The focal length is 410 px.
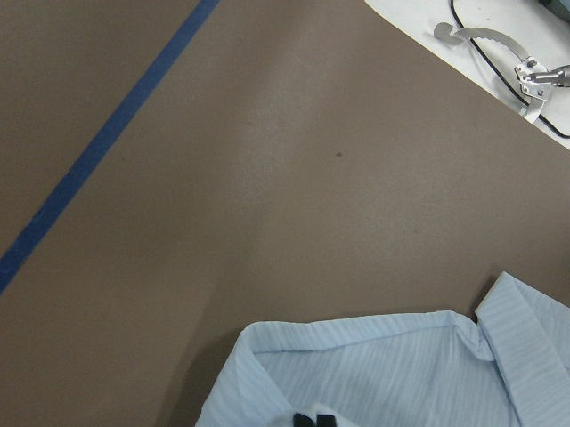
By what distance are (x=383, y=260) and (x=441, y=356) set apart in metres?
0.069

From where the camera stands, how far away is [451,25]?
44.4 centimetres

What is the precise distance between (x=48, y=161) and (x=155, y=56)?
8.6 cm

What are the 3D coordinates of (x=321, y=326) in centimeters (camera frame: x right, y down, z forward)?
(2.0, 6.3, 23.7)

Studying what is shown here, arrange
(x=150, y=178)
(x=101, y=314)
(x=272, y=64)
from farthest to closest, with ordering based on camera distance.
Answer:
(x=272, y=64) > (x=150, y=178) > (x=101, y=314)

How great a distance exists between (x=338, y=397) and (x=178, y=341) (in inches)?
3.71

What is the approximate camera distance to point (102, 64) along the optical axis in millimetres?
233

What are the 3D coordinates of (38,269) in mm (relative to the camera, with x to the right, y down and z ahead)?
(-119, 26, 200)

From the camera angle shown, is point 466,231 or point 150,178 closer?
point 150,178

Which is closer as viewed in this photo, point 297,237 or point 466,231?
point 297,237

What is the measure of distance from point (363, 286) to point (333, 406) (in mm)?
70

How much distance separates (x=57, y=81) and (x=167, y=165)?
0.074 m

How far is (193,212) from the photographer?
23.0 centimetres

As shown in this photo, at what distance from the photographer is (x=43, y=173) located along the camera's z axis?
211mm

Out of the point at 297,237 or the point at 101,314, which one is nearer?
the point at 101,314

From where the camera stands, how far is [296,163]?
0.256 m

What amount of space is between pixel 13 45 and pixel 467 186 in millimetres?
292

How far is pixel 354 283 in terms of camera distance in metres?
0.250

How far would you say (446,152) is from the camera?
29.4 cm

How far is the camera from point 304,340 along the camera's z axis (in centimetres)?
23.2

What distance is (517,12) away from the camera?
505mm

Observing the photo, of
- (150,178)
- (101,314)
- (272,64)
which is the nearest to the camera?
(101,314)

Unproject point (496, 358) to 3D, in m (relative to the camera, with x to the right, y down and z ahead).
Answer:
(0.136, 0.093, 0.267)
